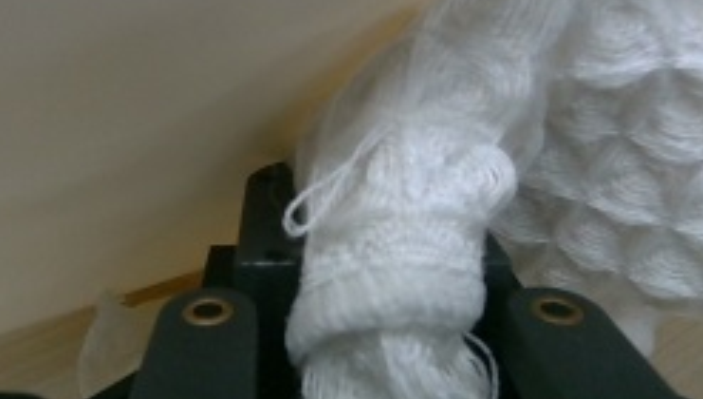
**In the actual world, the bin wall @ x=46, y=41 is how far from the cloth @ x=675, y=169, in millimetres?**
approximately 86 mm

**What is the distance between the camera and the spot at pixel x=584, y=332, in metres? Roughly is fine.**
approximately 0.07 m

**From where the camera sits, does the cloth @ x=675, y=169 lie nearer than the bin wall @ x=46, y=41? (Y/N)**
N

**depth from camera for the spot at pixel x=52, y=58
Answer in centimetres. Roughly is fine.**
approximately 7 cm

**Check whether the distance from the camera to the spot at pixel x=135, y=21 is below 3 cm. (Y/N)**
N

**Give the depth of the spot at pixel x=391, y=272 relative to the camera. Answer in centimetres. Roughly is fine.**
approximately 7 cm

